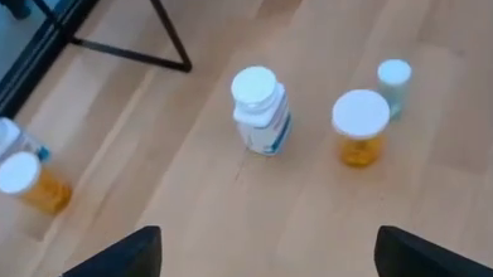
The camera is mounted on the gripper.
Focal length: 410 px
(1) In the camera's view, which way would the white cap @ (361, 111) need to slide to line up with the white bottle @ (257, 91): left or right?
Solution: left
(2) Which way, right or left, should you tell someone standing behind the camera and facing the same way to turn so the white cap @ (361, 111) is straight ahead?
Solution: right
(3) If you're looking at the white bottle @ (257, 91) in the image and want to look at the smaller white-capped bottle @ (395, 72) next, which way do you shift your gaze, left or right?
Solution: right
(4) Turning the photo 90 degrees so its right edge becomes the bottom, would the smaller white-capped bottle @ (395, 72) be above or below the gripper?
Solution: below
